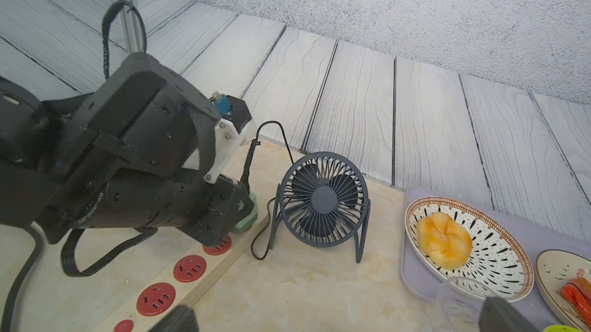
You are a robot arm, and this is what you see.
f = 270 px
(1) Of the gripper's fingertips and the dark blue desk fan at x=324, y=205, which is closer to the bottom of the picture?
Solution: the gripper's fingertips
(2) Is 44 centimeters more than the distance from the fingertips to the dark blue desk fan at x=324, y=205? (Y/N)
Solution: Y
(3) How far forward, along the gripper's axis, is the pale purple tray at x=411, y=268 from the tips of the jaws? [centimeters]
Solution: 23 centimeters
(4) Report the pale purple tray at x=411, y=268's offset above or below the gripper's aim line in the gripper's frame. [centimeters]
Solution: down 24 centimeters
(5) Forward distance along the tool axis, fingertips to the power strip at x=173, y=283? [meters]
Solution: 0.16 meters
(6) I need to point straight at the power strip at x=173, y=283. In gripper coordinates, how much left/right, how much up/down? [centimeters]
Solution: left 18 centimeters, then down 19 centimeters
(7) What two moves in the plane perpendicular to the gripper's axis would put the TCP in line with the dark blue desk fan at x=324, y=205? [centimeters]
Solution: left 1 centimeter, then down 14 centimeters
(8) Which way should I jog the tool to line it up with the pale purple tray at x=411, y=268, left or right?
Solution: right
